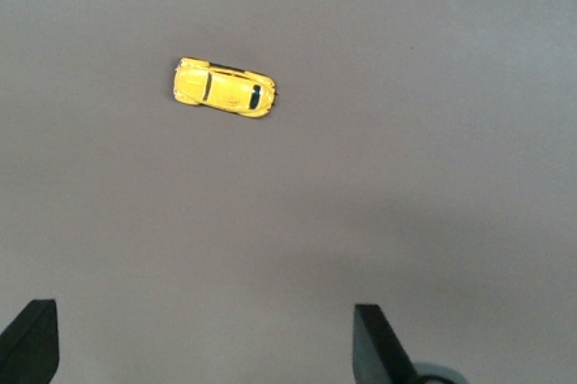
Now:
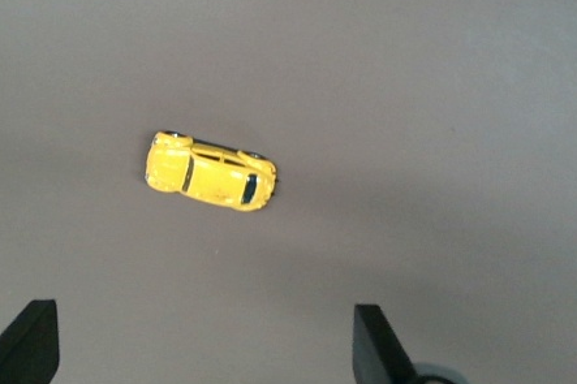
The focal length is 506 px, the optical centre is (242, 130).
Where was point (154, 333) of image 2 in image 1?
[182, 223]
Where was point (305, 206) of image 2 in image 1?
[299, 114]
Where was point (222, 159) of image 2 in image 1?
[233, 74]
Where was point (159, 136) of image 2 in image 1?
[184, 60]
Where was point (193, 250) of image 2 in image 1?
[211, 153]
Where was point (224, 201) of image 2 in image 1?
[236, 106]
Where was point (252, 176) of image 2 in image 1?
[256, 88]
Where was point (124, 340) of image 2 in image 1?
[158, 230]
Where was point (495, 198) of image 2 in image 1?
[448, 103]
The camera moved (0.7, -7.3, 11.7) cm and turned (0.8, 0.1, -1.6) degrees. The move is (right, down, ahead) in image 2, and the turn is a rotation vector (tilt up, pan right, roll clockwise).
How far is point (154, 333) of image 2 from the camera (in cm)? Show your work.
Same point in image 1: (182, 223)
Lens distortion: small
Corrected for the turn = (182, 223) rotated by (-0.8, -0.1, 1.6) degrees = (178, 229)
Disparity in y = 229 - 333 = -104 px
Pixels from centre = 229 - 130 = 99 px
Depth = (focal length × move down - pixels from centre × move ahead) / disparity = (506 × (-7.3) - 99 × 11.7) / (-104) = (-3693.8 - 1158.3) / (-104) = -4852.1 / (-104) = 46.7 cm
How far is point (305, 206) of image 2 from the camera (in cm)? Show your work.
Same point in image 1: (299, 114)
Lens distortion: small
Corrected for the turn = (299, 114) rotated by (-0.8, -0.1, 1.6) degrees = (298, 123)
Disparity in y = 123 - 206 = -83 px
Pixels from centre = 123 - 130 = -7 px
Depth = (focal length × move down - pixels from centre × move ahead) / disparity = (506 × (-7.3) - (-7) × 11.7) / (-83) = (-3693.8 - (-81.9)) / (-83) = -3611.9 / (-83) = 43.5 cm
